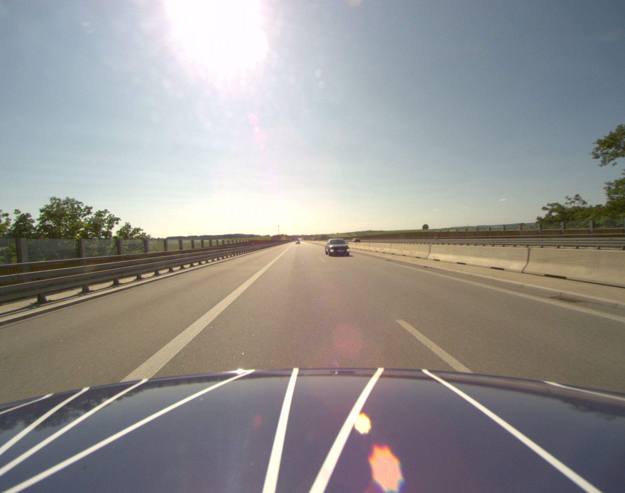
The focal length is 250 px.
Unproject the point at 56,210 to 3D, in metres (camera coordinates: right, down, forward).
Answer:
(-16.27, -2.29, 14.82)

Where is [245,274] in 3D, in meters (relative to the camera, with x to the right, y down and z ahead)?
(-3.37, 1.40, 12.22)

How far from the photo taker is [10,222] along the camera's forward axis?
1127 centimetres

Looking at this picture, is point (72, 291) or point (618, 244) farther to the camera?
point (618, 244)

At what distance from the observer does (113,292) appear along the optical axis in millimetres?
8078

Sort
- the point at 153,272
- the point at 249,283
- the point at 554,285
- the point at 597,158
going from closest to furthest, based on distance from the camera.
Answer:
the point at 554,285 → the point at 249,283 → the point at 153,272 → the point at 597,158

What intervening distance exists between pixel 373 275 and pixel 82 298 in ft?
33.6

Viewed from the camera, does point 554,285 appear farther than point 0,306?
Yes

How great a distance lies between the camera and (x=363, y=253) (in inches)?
957

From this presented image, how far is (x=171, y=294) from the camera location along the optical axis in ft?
26.0

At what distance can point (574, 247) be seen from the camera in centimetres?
2034

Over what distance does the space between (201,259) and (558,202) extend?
48.5m

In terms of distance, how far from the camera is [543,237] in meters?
24.0

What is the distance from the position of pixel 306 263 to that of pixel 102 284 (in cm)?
1147

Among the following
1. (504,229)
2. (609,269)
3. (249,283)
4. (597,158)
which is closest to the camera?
(609,269)

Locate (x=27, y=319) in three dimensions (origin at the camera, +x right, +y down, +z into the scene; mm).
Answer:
(-6366, 1635, 5198)

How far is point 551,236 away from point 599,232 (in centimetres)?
350

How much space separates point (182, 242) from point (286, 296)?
1250 cm

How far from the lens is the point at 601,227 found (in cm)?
2411

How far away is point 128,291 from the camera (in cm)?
832

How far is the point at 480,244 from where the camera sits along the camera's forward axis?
32.1m

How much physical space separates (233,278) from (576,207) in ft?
138

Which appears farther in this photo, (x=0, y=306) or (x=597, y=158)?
(x=597, y=158)
